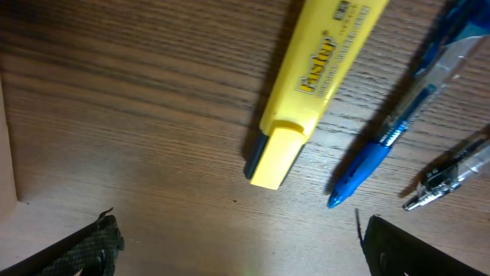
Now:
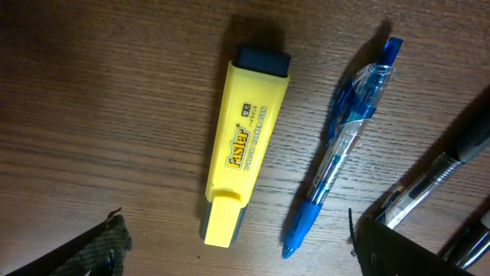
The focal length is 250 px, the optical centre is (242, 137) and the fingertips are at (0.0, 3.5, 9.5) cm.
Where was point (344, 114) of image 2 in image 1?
[455, 30]
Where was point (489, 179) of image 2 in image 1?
out of view
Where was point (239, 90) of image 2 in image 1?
out of view
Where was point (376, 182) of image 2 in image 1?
[457, 128]
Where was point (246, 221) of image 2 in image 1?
[295, 164]
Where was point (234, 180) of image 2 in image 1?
[302, 108]
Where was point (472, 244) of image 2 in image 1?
out of view
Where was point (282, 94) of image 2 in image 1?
out of view
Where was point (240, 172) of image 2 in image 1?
[311, 98]
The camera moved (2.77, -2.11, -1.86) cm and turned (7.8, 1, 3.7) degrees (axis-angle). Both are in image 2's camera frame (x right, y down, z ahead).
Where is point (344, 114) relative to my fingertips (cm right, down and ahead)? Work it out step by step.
In image 1: (455, 30)
Lens distortion: small
Without the rotation = (455, 30) rotated by (-7.8, -1, -3.7) degrees = (432, 57)
Parallax in x = 432 − 344 = 88 px
Pixels from centre = 432 − 242 = 190 px
Depth = (focal length × move right − pixels from centre × move ahead) ÷ parallax = (250 × 2.77 − 190 × (-1.86)) ÷ 88 = (692.5 − (-353.4)) ÷ 88 = 1045.9 ÷ 88 = 11.9 cm
Right of the camera = (x − centre x) × depth ÷ focal length = (344 − 242) × 11.9 ÷ 250 = 4.9 cm
Down from the camera = (y − centre y) × depth ÷ focal length = (114 − 137) × 11.9 ÷ 250 = -1.1 cm
From the fingertips = (right, down, depth) − fingertips = (4.9, -1.1, 11.9) − (0.0, 3.5, 9.5) = (4.9, -4.6, 2.4) cm
If I closed now, would that point be between the fingertips? no
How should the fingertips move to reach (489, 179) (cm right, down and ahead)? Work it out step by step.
In image 1: out of view, so can't triangulate
Depth by eye ≈ 14.2 cm
Right of the camera ≈ 14.2 cm
Down from the camera ≈ 2.4 cm
From the fingertips = (right, down, depth) − fingertips = (14.2, 2.4, 14.2) − (0.0, 3.5, 9.5) = (14.2, -1.1, 4.7) cm
If I closed now, would that point be between the fingertips? no
